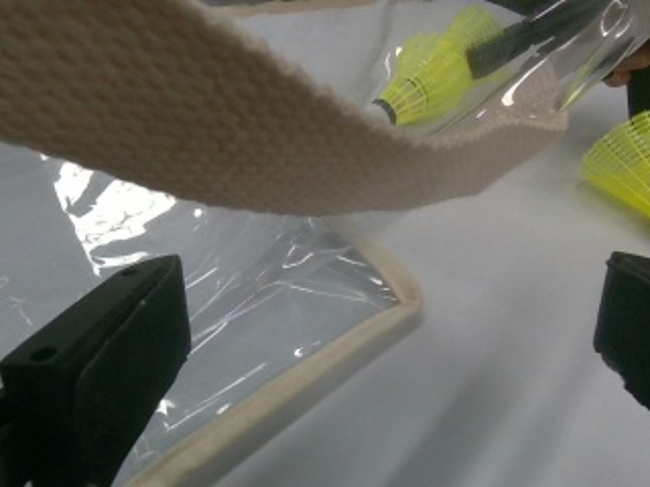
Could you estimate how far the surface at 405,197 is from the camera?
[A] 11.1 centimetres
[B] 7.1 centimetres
B

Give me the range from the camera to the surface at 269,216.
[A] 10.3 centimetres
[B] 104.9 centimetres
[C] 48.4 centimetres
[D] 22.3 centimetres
D

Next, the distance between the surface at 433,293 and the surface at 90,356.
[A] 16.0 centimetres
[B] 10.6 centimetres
A

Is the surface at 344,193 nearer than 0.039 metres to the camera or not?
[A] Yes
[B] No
B

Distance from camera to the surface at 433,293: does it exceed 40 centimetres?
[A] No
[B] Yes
A

